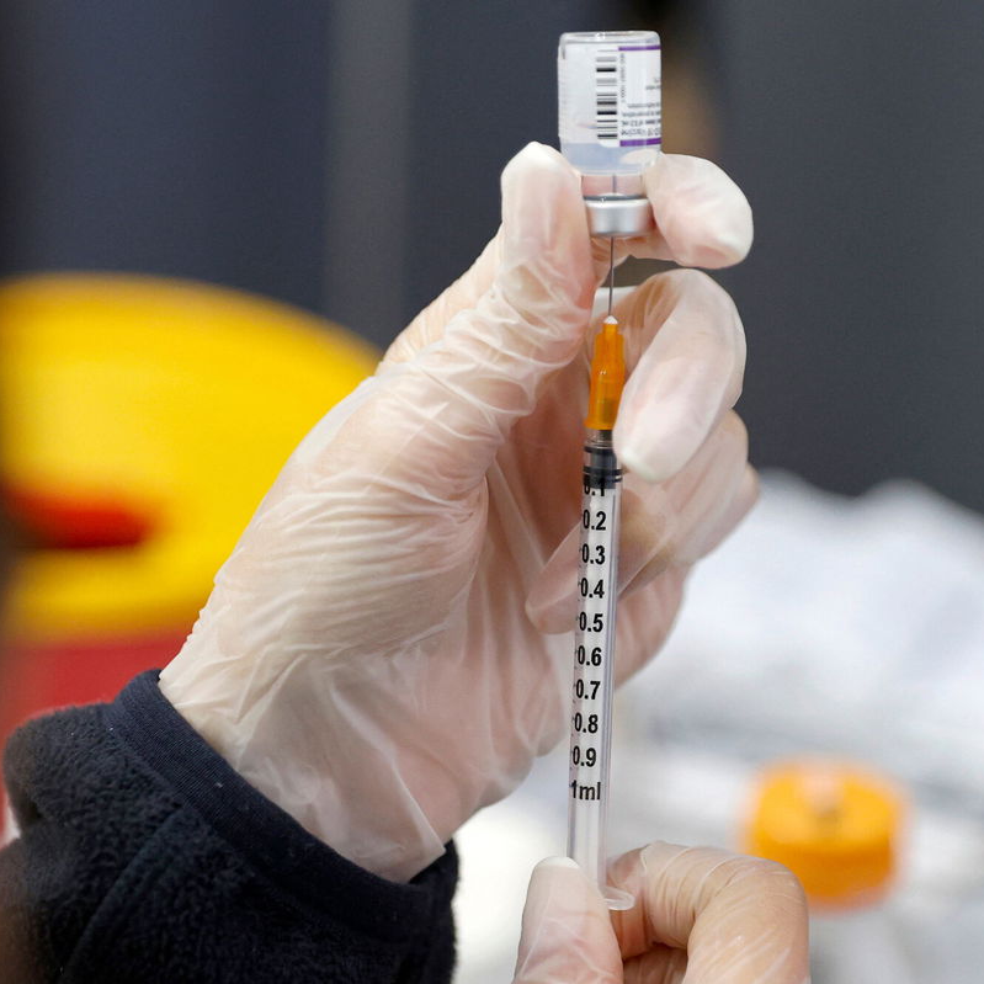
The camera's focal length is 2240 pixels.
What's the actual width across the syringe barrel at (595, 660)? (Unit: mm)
Approx. 7 mm.

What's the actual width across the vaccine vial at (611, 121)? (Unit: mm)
Approx. 17 mm.

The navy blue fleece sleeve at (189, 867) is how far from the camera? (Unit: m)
Approx. 0.383 m.

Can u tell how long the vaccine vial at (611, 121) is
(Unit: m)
Approx. 0.034 m.

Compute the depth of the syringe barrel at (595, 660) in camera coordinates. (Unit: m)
Approx. 0.408 m.

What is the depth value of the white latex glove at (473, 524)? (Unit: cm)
Approx. 40.7 cm.

